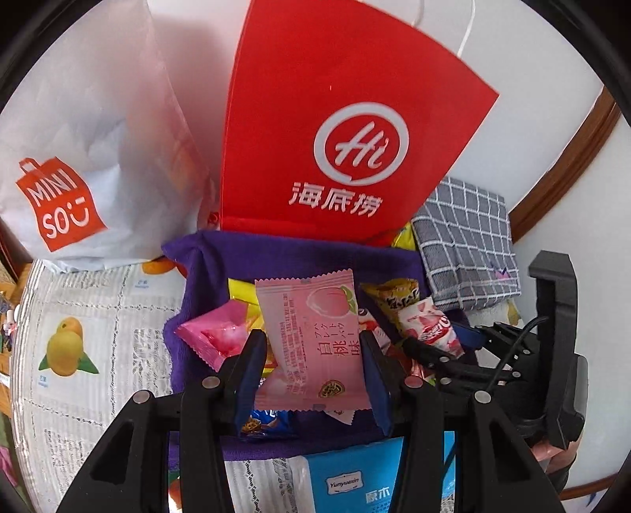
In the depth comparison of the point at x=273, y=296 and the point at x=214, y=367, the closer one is the point at x=273, y=296.
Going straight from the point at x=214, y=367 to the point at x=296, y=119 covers 19.5 cm.
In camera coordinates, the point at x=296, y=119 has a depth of 15.1 cm.
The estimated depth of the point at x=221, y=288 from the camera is 23.2 cm.
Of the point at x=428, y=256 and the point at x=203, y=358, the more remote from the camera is the point at x=428, y=256.
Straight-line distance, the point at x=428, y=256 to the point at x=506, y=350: 16.5 cm.
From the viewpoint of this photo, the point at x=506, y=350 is 15.5 cm away.
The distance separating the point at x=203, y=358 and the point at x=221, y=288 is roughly 8.6 cm.
